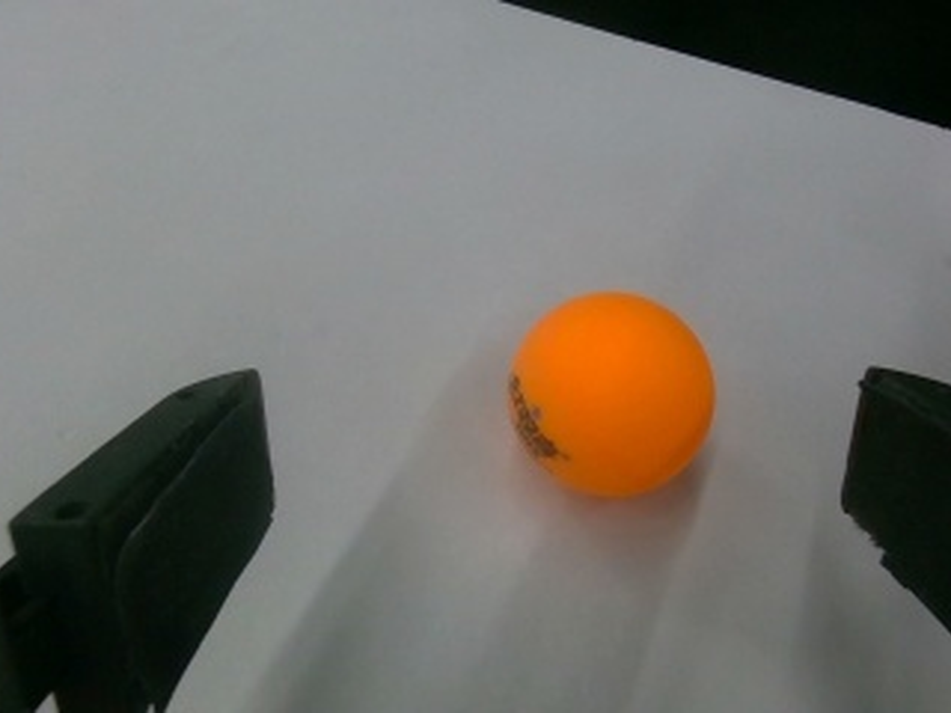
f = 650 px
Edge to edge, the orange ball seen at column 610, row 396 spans 1.5 in.
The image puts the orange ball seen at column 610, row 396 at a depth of 4.4 in.
